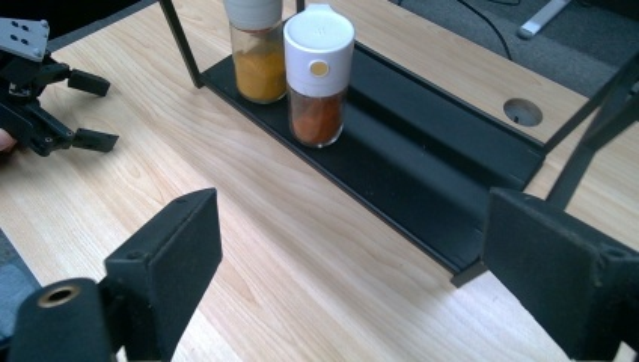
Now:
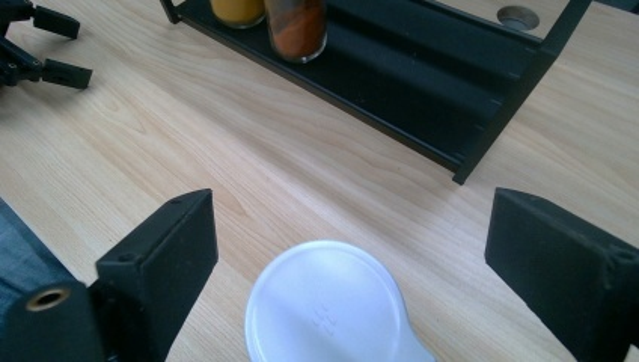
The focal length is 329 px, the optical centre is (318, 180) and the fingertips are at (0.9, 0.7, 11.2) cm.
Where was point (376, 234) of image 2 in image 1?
[375, 333]
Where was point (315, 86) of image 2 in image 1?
[327, 174]
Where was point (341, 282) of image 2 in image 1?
out of view
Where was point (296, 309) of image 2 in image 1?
out of view
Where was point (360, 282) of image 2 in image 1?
out of view
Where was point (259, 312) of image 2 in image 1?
out of view
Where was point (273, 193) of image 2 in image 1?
[281, 281]
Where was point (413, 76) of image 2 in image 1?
[421, 170]
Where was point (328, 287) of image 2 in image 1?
out of view
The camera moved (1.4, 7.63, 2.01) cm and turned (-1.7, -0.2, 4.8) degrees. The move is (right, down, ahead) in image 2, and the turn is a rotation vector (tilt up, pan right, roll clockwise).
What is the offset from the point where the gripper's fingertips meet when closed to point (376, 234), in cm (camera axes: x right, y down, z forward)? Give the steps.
Match in image 1: (375, 333)
Lens distortion: small
Corrected for the turn = (375, 333) rotated by (1.7, 0.2, -4.8) degrees = (387, 316)
Disparity in y = 316 - 234 = 82 px
Pixels from centre = 316 - 180 = 136 px
Depth = (focal length · move down - pixels from centre · move ahead) / disparity = (329 · 7.63 - 136 · 2.01) / 82 = (2510.27 - 273.36) / 82 = 2236.91 / 82 = 27.3 cm
Right of the camera = (x - centre x) · depth / focal length = (376 - 318) · 27.3 / 329 = 4.8 cm
Down from the camera = (y - centre y) · depth / focal length = (234 - 180) · 27.3 / 329 = 4.5 cm
From the fingertips = (right, down, depth) - fingertips = (4.8, 4.5, 27.3) - (0.9, 0.7, 11.2) = (3.9, 3.8, 16.1) cm
If I closed now, would that point be between the fingertips? no
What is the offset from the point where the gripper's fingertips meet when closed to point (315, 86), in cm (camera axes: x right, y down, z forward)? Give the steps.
Match in image 1: (327, 174)
Lens distortion: small
Corrected for the turn = (327, 174) rotated by (1.7, 0.2, -4.8) degrees = (327, 163)
Disparity in y = 163 - 86 = 77 px
Pixels from centre = 163 - 180 = -17 px
Depth = (focal length · move down - pixels from centre · move ahead) / disparity = (329 · 7.63 - (-17) · 2.01) / 77 = (2510.27 - (-34.17)) / 77 = 2544.44 / 77 = 33.0 cm
Right of the camera = (x - centre x) · depth / focal length = (315 - 318) · 33.0 / 329 = -0.3 cm
Down from the camera = (y - centre y) · depth / focal length = (86 - 180) · 33.0 / 329 = -9.4 cm
From the fingertips = (right, down, depth) - fingertips = (-0.3, -9.4, 33.0) - (0.9, 0.7, 11.2) = (-1.2, -10.1, 21.8) cm
If I closed now, would that point be between the fingertips? no
